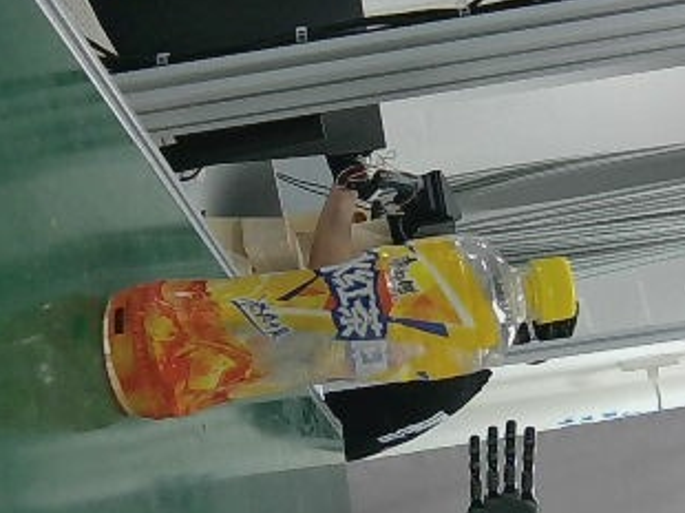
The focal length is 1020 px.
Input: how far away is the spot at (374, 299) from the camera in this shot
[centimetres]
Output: 46.0
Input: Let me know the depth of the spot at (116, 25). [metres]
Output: 1.288
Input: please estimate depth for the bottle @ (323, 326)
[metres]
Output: 0.462
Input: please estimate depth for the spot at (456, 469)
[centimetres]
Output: 188.7
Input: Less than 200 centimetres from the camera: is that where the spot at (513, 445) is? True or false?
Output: True
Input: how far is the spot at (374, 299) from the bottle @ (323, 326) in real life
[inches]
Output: 1.0
